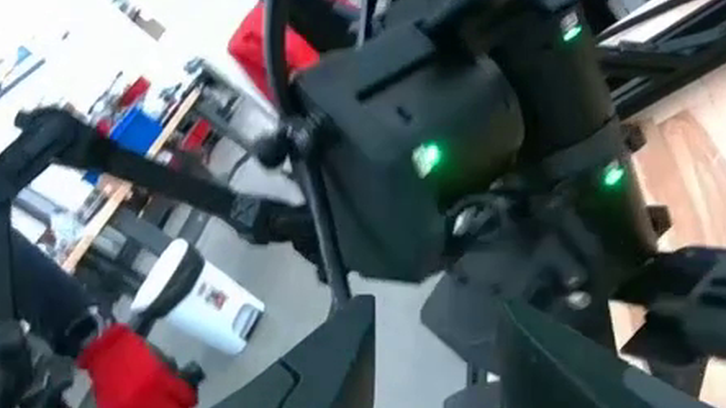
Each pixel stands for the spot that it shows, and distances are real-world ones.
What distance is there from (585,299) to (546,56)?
0.09 metres

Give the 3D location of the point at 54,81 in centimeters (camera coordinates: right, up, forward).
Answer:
(-246.3, 98.1, 438.3)

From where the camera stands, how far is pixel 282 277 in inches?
118.46

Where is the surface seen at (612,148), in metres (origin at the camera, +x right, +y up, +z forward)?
(0.090, 0.020, 0.188)

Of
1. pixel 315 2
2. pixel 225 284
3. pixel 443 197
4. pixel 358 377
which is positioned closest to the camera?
pixel 358 377

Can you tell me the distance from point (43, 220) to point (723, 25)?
10.133ft

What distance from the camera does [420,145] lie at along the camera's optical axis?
15.3 cm

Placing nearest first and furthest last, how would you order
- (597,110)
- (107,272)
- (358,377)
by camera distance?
1. (358,377)
2. (597,110)
3. (107,272)

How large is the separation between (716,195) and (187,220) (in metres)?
3.53

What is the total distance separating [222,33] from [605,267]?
4.40 m

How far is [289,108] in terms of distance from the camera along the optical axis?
0.558ft

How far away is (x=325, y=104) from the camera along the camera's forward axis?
15.7 centimetres

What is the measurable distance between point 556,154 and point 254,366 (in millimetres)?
2611

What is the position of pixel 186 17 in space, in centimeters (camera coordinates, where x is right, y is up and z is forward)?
(-134.2, 141.9, 415.4)

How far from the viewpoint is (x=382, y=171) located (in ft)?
0.49

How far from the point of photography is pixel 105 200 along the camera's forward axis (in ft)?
10.47

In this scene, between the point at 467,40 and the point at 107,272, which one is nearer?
the point at 467,40

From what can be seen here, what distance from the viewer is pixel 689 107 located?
0.45 meters

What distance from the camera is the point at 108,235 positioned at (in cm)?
309.9

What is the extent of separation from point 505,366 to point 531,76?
0.383ft

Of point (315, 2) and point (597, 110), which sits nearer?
point (597, 110)

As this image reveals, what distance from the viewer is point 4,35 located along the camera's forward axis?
424.0 centimetres

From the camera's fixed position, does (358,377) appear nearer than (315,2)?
Yes
